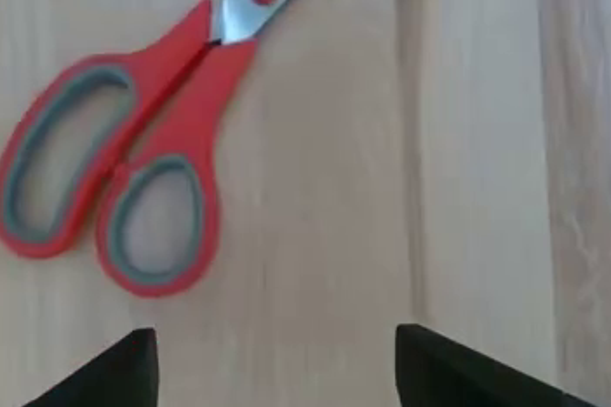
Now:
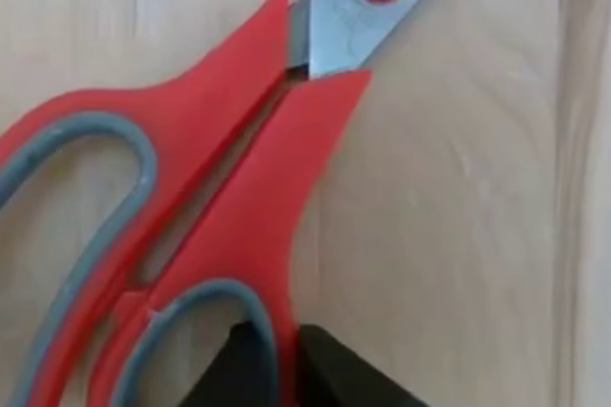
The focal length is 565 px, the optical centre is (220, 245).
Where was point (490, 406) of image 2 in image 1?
[347, 233]
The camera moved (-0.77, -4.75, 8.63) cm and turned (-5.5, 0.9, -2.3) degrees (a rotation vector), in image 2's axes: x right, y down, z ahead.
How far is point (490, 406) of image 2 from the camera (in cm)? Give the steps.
Match in image 1: (347, 233)
Lens distortion: small
Without the rotation = (347, 233) rotated by (5.5, -0.9, 2.3) degrees = (340, 184)
Parallax in y = 184 - 406 = -222 px
Pixels from centre = 184 - 245 = -61 px
Depth = (focal length × move down - pixels from centre × move ahead) / parallax = (565 × (-4.75) - (-61) × 8.63) / (-222) = (-2683.75 - (-526.43)) / (-222) = -2157.32 / (-222) = 9.7 cm
